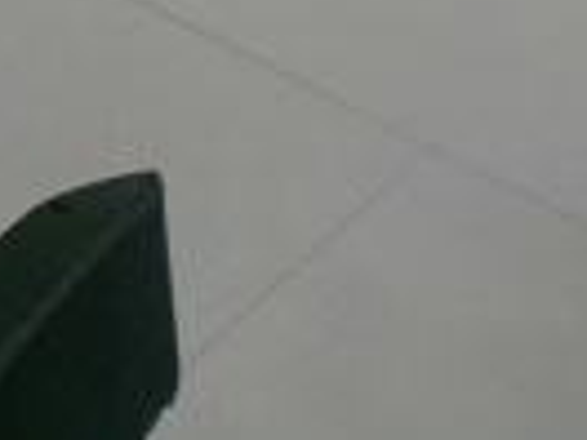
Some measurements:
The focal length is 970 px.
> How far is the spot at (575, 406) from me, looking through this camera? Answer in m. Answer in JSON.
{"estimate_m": 0.164}
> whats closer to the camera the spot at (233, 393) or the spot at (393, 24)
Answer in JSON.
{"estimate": "spot at (233, 393)"}
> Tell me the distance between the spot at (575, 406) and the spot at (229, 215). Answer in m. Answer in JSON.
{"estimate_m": 0.085}
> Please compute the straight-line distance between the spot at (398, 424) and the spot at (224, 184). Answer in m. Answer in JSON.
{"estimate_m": 0.073}
